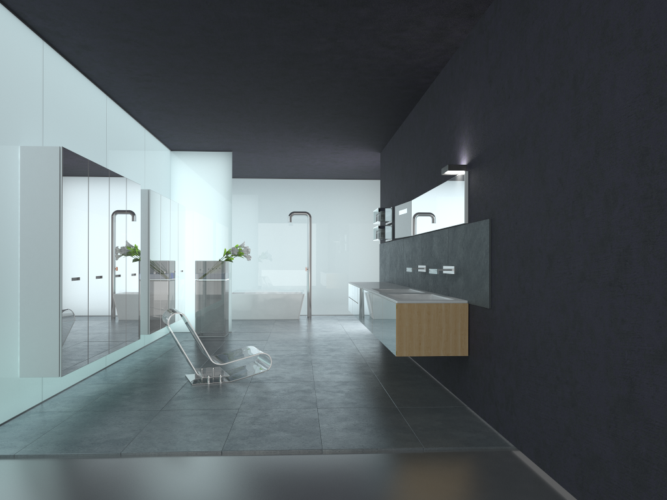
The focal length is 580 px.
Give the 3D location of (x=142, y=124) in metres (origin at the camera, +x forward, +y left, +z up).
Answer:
(9.71, 3.21, 2.33)

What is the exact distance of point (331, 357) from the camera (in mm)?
8872

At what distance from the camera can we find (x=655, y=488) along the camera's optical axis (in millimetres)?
2772

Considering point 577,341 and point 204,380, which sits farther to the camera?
point 204,380

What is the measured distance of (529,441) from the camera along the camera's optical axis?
4.28 meters

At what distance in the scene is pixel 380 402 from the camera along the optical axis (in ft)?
19.9

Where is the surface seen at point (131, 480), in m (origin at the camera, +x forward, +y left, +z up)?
(3.91, 1.37, -1.48)

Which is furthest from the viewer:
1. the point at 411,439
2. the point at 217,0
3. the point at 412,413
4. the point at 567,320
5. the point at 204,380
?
the point at 204,380

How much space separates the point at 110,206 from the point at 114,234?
0.37m

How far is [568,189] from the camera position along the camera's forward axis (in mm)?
3672

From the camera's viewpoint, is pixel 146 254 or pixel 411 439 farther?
pixel 146 254

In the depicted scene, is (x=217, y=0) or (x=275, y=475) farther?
(x=217, y=0)

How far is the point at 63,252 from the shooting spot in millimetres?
5572

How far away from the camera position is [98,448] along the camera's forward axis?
4.52 meters

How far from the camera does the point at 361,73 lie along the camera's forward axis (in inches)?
280

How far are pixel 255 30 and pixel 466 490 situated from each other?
15.1ft

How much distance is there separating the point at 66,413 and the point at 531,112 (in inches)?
196

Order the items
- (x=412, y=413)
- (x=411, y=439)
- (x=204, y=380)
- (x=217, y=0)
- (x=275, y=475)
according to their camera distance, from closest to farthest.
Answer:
(x=275, y=475), (x=411, y=439), (x=217, y=0), (x=412, y=413), (x=204, y=380)

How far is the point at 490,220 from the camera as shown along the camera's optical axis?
5.15m

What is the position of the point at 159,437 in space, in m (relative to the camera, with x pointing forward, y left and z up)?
(4.83, 1.46, -1.46)

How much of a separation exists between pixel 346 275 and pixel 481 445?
1150 centimetres

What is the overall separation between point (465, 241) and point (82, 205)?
400 centimetres

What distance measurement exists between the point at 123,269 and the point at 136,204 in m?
1.08
